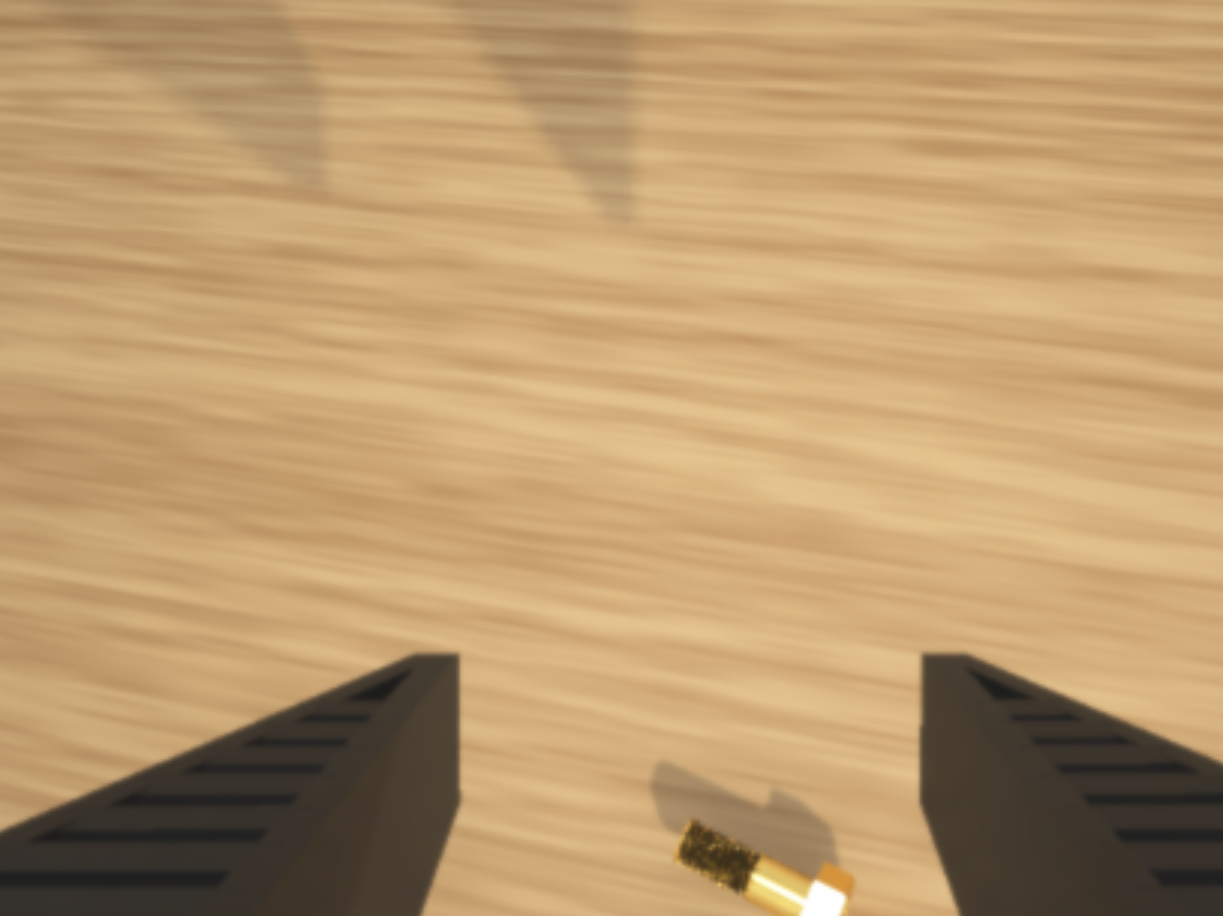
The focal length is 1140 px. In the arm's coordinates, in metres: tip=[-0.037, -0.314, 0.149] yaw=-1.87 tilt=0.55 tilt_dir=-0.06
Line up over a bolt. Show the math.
Bolt: at (773, 887)
Spot straight below the gripper: (763, 799)
Gap right in the image ≈ 0.002 m
Gap up in the image ≈ -0.014 m
Image right, in the arm's axes = (cos(yaw), sin(yaw)) = (cos(-1.87), sin(-1.87)) = (-0.295, -0.956)
Image up, in the arm's axes = (-sin(yaw), cos(yaw)) = (0.956, -0.295)
Move = gap right × image right + gap up × image up = 0.002 × (-0.295, -0.956) + (-0.014) × (0.956, -0.295) = (-0.014, 0.002) m
Target = tip + move = (-0.037, -0.314) + (-0.014, 0.002) = (-0.051, -0.312) m
Length of the move = √((-0.014)² + 0.002²) = 0.014 m
Lined up before the move (within 0.02 m)? 0.014 < 0.02, so yes
